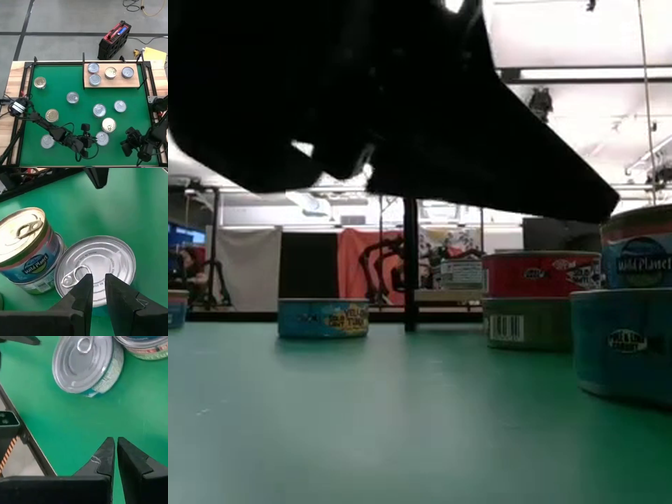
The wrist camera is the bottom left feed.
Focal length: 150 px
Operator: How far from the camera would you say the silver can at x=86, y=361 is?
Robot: Approximately 16.5cm
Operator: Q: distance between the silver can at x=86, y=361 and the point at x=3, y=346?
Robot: Approximately 30.0cm
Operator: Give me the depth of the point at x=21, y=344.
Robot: Approximately 32.1cm
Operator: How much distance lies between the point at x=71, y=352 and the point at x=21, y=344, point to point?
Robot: Approximately 19.2cm
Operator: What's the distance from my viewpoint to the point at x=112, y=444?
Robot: Approximately 8.8cm
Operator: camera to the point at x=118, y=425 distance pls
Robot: Approximately 16.9cm
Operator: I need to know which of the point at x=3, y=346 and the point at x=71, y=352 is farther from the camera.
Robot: The point at x=3, y=346
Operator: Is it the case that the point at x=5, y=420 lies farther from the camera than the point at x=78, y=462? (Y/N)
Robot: Y
